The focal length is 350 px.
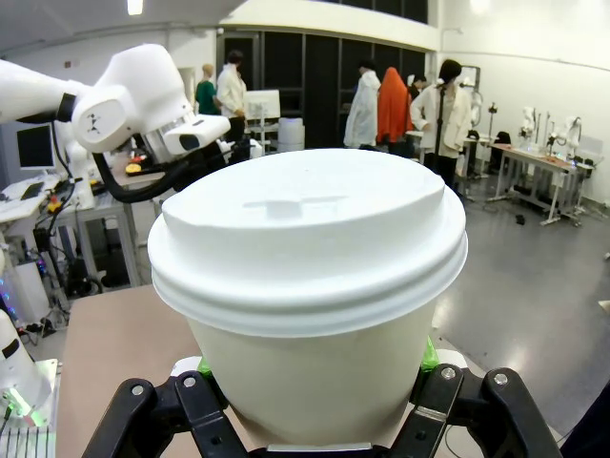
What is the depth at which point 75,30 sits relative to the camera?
3.873 m

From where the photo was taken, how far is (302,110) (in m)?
6.208

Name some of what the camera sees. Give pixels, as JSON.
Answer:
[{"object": "tall white lidded cup", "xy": [305, 277]}]

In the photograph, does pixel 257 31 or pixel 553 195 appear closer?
pixel 553 195

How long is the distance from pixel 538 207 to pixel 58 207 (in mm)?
5522

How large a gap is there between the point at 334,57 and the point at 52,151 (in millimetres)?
5345

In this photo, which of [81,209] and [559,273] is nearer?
[81,209]

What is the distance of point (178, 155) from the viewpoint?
45.2 centimetres

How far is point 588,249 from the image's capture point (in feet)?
9.967

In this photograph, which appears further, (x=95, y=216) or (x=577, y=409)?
(x=95, y=216)

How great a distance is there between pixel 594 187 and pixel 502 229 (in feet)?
10.072

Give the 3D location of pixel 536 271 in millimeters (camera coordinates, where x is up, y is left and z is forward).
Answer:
(-318, -2085, 2653)

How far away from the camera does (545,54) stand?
4.333 m

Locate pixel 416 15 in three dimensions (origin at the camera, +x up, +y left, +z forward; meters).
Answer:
(4.695, -2.379, 6.107)

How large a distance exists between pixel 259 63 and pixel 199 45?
116.9 centimetres

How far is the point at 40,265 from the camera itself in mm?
1876

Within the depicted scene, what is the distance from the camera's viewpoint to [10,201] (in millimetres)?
1777

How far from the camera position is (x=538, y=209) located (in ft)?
13.687
